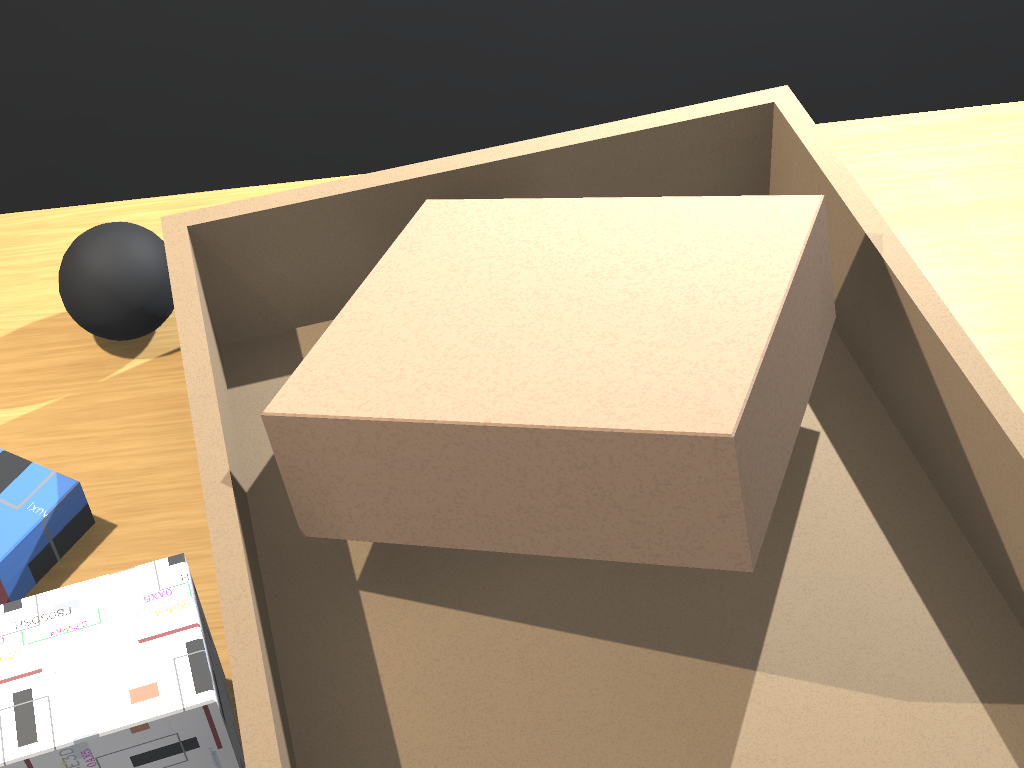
Question: Is point x=721, y=134 more in the foreground than point x=346, y=341?
Answer: no

Question: Compute the norm of the vector from the ball seen at x=116, y=281 to the box seen at x=566, y=380.
Answer: 260 millimeters

Question: Give the depth of the box seen at x=566, y=380 relative to the camera.
Answer: 565 millimeters

Question: Say whether point x=696, y=95 sits closer to the lens than the ball seen at x=116, y=281 does.
Answer: no

Question: What's the z-distance of point x=527, y=707 from the camera?
Answer: 588 millimeters

Question: Point x=739, y=204 is how far from the camera?
Answer: 650 millimeters

Question: Between point x=578, y=387 and point x=267, y=508, which is nearer the lens?
Answer: point x=578, y=387

Question: Please give distance of point x=527, y=707 from point x=739, y=204.
Answer: 224 millimeters

